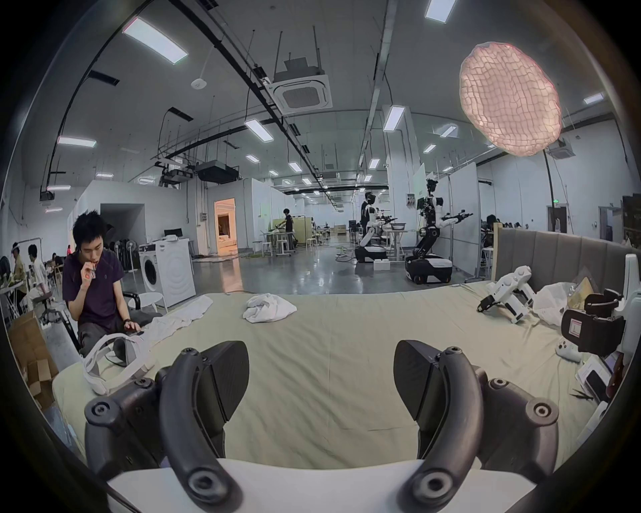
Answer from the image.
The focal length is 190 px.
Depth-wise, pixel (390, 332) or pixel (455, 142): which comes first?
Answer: Pixel (390, 332), it seems.
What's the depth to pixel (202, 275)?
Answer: About 12.9 feet.
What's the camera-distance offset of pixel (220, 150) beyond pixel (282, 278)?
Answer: Just about 7.7 feet.
